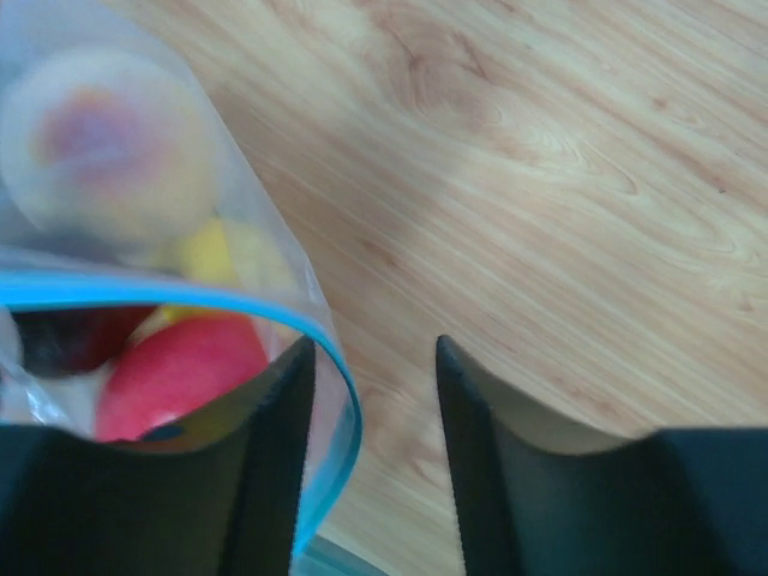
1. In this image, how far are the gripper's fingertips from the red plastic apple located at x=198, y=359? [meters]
0.059
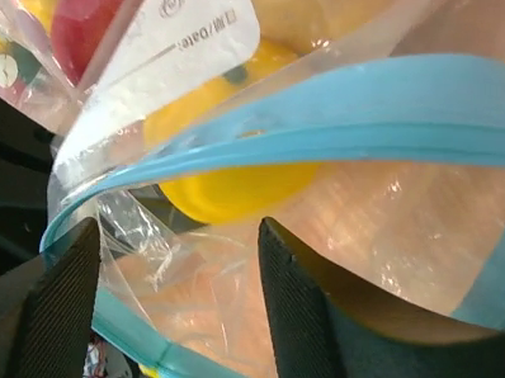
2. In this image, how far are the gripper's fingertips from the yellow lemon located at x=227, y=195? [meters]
0.037
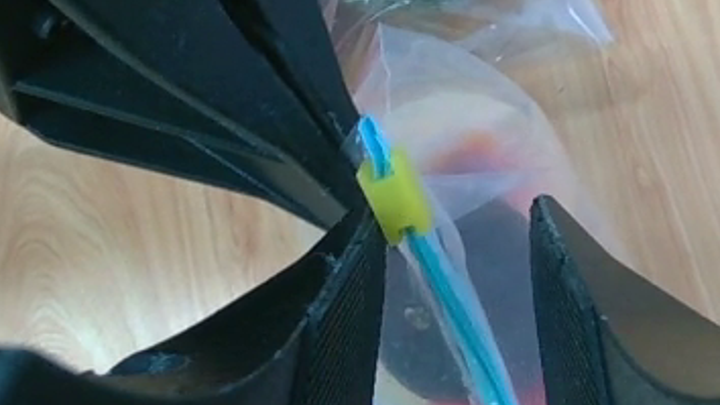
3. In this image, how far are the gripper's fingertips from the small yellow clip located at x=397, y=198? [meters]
0.021
